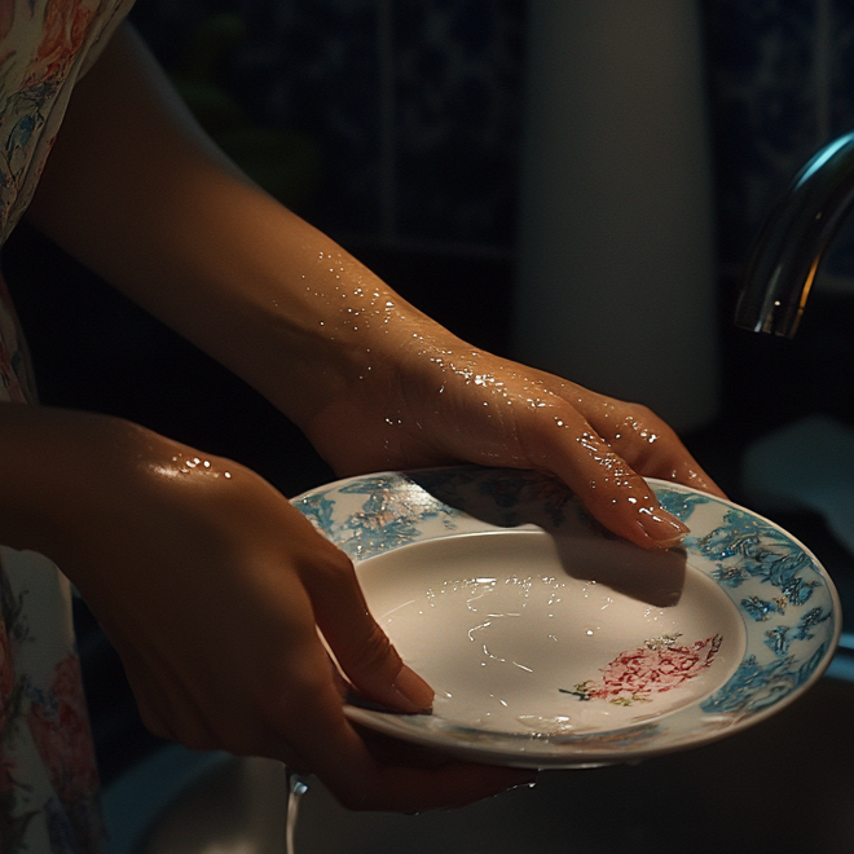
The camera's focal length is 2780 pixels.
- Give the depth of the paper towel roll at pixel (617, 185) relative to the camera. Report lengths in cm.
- 151.6 cm
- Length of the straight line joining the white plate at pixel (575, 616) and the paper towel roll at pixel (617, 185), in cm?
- 46.4 cm
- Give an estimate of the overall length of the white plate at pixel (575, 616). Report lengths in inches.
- 8.6 in
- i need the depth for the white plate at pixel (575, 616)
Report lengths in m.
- 1.102 m
